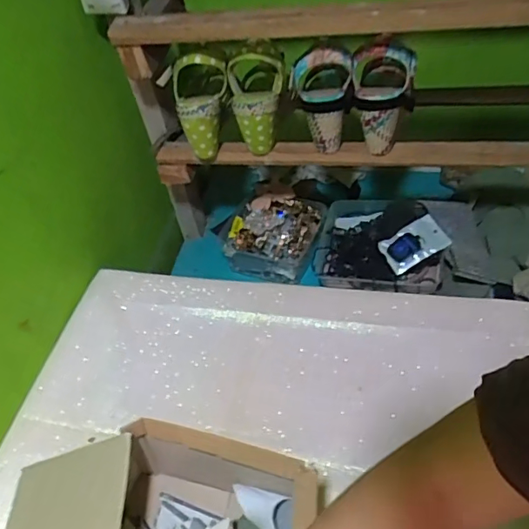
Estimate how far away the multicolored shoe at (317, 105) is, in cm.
72.5
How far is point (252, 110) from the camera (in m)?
0.707
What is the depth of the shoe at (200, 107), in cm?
74.2
